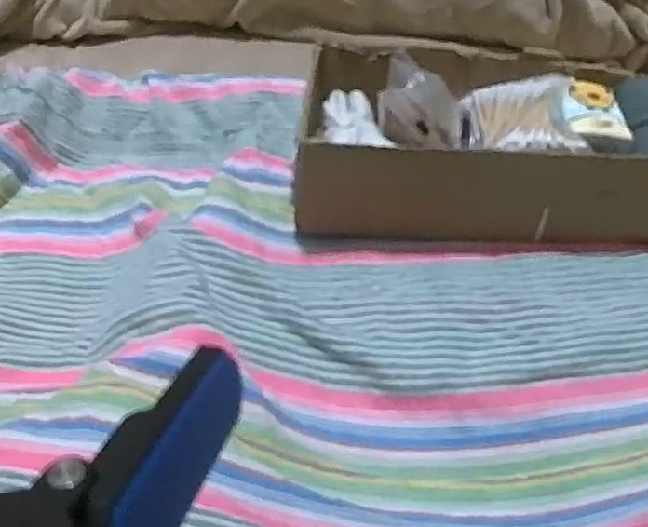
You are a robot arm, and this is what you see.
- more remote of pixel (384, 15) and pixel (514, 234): pixel (384, 15)
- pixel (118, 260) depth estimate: 32.2cm
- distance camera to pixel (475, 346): 27.9cm
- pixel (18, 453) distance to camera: 19.4cm
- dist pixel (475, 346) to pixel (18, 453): 21.9cm
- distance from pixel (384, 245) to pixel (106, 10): 43.4cm
